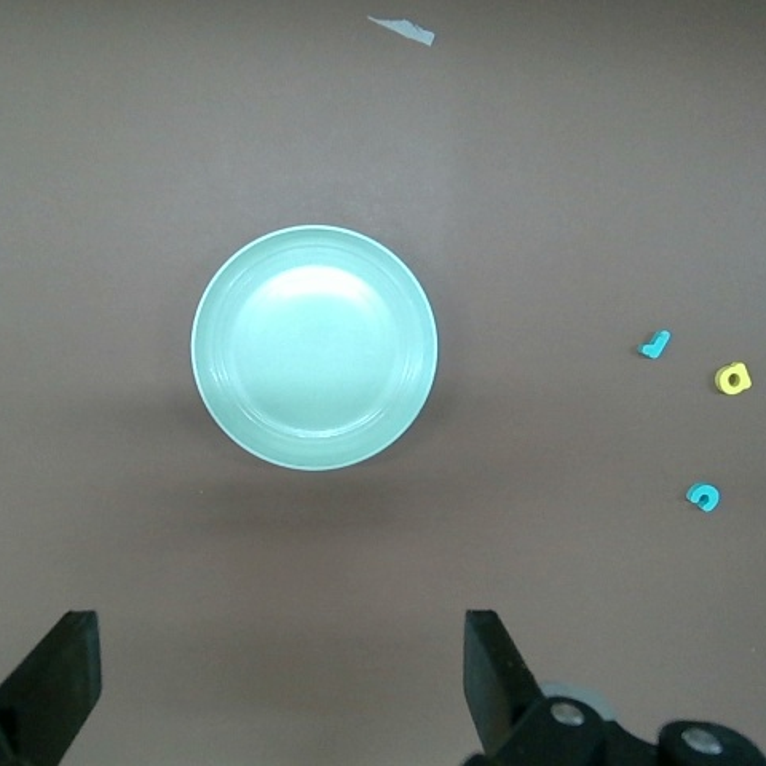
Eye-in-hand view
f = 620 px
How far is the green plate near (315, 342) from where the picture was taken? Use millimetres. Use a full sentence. Relative to the camera, the green plate near (315, 342) sits at a depth of 515 millimetres.
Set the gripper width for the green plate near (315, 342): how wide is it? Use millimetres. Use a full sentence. The real-world width of the green plate near (315, 342) is close to 195 millimetres.
